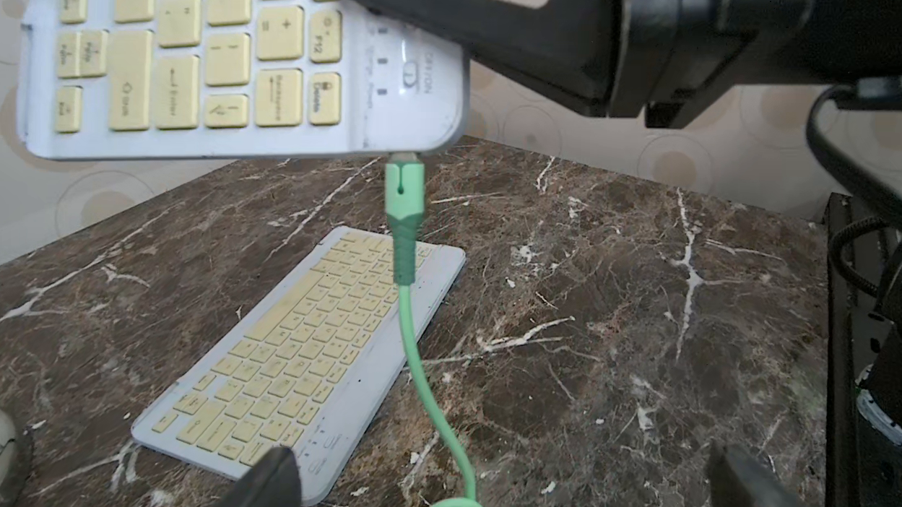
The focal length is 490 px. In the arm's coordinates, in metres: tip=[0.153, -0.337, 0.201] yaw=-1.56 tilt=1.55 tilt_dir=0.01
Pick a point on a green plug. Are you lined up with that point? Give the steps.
Green plug: at (404, 175)
Where the gripper would land, going straight down: below the image
Error right in the image ≈ -0.026 m
Error up in the image ≈ 0.057 m
Image right, in the arm's axes = (cos(yaw), sin(yaw)) = (cos(-1.56), sin(-1.56)) = (0.011, -1.000)
Image up, in the arm's axes = (-sin(yaw), cos(yaw)) = (1.000, 0.011)
Move = error right * image right + error up * image up = -0.026 * (0.011, -1.000) + 0.057 * (1.000, 0.011) = (0.057, 0.027) m
Goal = tip + move = (0.153, -0.337) + (0.057, 0.027) = (0.210, -0.310) m
Length of the move = sqrt(0.057^2 + 0.027^2) = 0.063 m
Lined up (within 0.02 m)? 0.063 >= 0.02, so no
